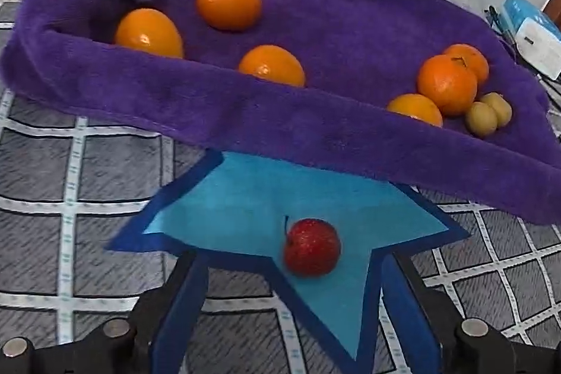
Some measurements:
In this image, the depth of the small red fruit is roughly 13.3 centimetres.
The z-distance from the camera to the purple towel is 16.1 centimetres.
In reality, the small red fruit is 2.2 centimetres wide.
